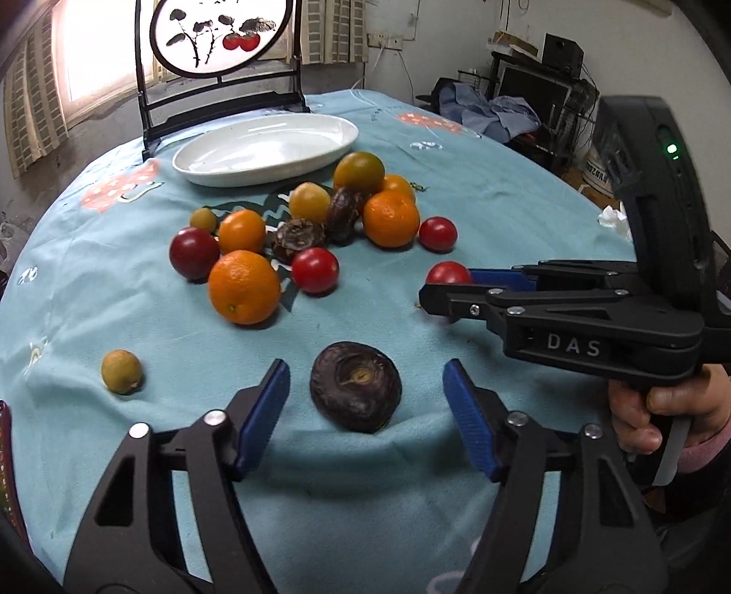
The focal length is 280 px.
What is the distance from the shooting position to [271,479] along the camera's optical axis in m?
0.101

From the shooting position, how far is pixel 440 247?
21.7 centimetres

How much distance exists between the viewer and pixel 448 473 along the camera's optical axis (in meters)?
0.104

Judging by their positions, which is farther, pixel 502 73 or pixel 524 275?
pixel 502 73

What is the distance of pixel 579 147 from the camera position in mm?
1003

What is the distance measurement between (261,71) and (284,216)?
1.094 metres

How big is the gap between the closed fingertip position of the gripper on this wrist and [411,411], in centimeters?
3.7

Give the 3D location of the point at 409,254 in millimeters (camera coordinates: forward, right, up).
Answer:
(219, 34, 28)

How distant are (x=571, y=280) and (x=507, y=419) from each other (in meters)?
0.102

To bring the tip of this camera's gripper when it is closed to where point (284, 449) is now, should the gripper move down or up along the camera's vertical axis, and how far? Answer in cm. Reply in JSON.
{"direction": "down", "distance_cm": 3.3}

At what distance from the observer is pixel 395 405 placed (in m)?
0.123

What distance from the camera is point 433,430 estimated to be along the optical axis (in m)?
0.103

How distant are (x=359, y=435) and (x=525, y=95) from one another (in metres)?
1.680

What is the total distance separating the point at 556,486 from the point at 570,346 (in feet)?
0.281

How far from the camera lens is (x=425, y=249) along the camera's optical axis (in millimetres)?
225

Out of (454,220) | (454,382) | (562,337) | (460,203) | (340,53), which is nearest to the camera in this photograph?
(562,337)

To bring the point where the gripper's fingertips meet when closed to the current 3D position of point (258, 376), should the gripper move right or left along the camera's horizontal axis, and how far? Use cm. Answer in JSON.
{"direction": "left", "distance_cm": 5.8}

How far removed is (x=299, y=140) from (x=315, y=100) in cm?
39.4

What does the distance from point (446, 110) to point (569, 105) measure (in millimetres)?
595

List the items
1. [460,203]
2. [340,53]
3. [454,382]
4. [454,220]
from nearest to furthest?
[454,382] < [454,220] < [460,203] < [340,53]

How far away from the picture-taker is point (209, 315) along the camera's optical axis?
0.543 feet

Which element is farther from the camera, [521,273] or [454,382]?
[521,273]

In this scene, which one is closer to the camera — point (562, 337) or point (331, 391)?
point (562, 337)

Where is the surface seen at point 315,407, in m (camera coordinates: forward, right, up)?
(0.133, -0.026, -0.060)

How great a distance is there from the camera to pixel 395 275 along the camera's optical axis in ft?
0.663

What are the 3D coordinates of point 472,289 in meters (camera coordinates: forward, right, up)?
(0.134, 0.054, 0.000)

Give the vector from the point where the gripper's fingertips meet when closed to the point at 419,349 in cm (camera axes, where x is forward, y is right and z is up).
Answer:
(2.9, 3.2, 0.0)
